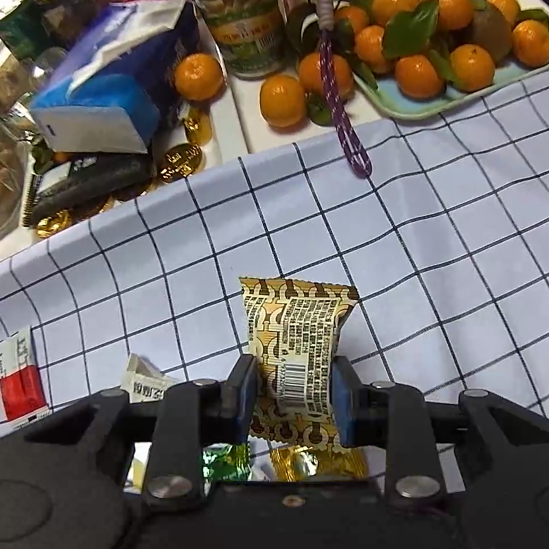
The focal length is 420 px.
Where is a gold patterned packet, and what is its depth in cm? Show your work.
Position in the image: (297, 319)
Opposite edges: (291, 442), (299, 280)
Apparent size = √((299 - 291)² + (442 - 280)²) = 162 px
Actual size ≈ 5.8 cm
Distance from the camera = focal length × actual size / apparent size = 420 × 5.8 / 162 = 15.0 cm
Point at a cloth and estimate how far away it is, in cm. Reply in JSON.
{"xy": [536, 245], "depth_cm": 25.1}
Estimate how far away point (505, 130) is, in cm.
29.2
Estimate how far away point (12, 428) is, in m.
0.269
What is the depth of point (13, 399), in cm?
26.7
